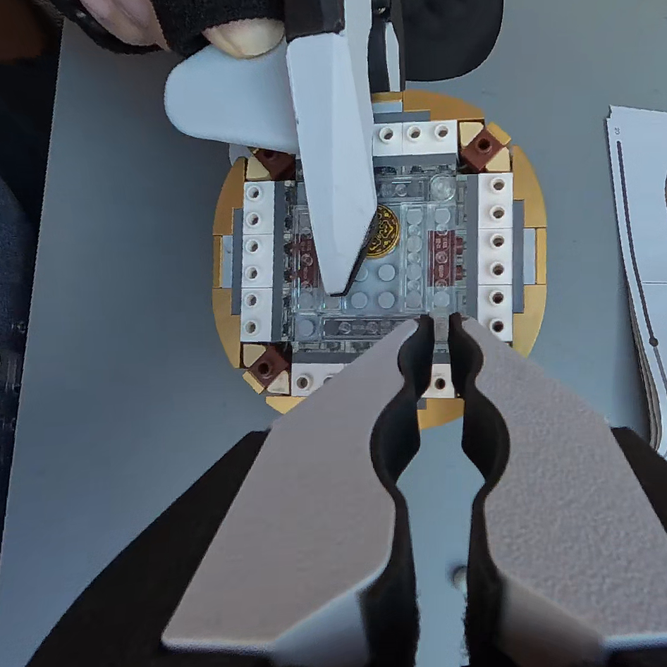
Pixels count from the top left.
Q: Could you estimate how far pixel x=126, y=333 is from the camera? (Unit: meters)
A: 0.258 meters
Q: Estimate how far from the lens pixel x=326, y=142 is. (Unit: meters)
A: 0.154 meters
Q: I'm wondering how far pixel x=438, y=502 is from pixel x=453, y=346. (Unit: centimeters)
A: 14.1 centimeters
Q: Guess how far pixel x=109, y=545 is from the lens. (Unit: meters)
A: 0.237 meters
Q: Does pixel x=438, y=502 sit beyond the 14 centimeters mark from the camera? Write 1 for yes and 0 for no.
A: 1
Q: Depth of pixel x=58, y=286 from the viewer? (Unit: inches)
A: 10.3 inches
